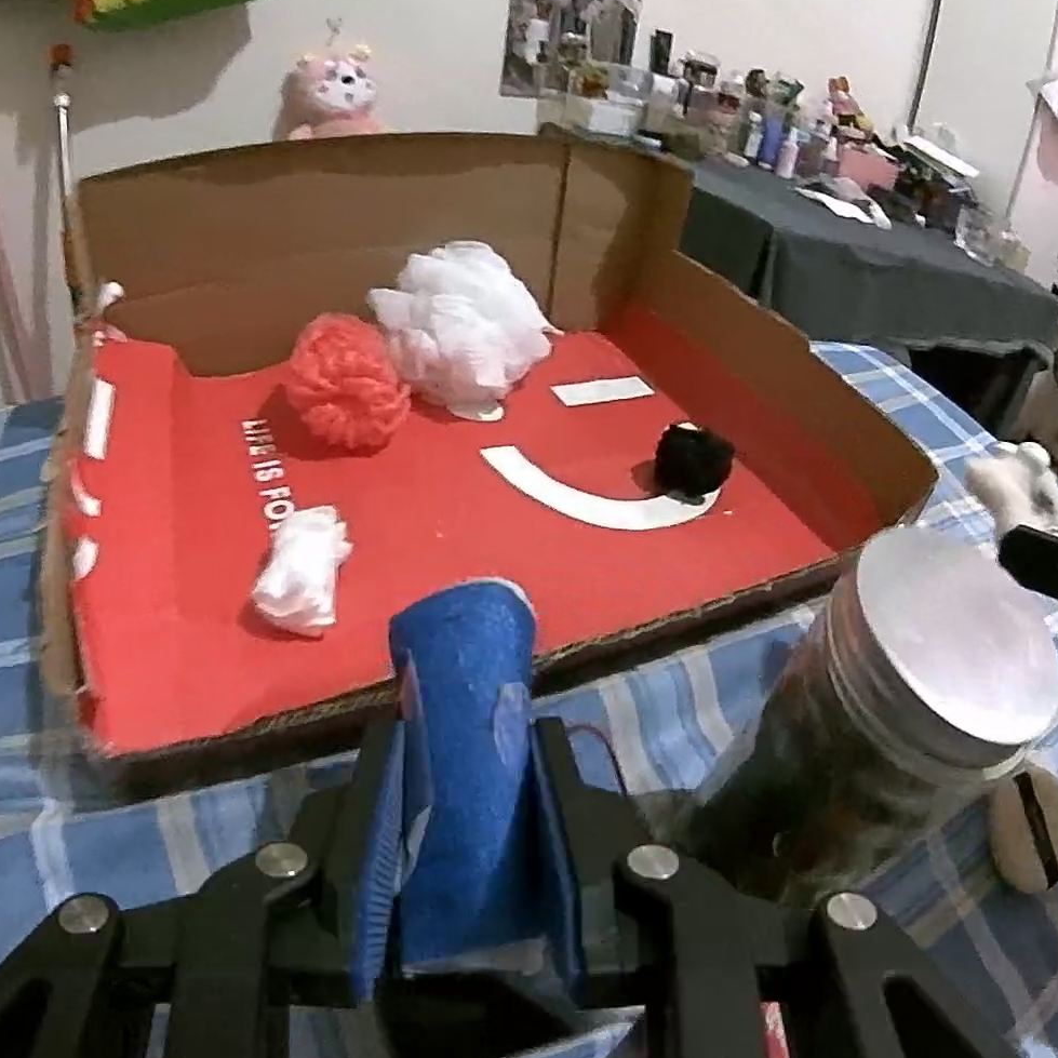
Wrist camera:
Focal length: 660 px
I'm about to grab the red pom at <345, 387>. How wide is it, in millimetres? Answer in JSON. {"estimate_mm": 50}
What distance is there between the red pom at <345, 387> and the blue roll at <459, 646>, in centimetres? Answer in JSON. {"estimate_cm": 20.9}
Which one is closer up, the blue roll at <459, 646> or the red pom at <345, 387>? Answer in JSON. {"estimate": "blue roll"}
